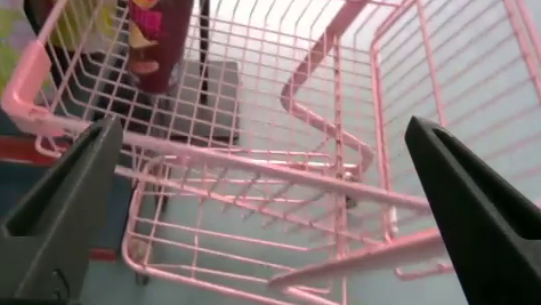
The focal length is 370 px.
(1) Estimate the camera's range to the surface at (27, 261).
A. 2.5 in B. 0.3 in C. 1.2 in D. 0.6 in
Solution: A
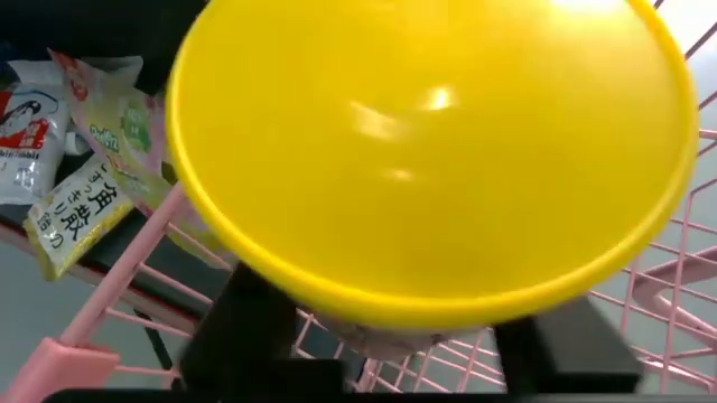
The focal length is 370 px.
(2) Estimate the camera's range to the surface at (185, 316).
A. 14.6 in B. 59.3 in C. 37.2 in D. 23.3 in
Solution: A
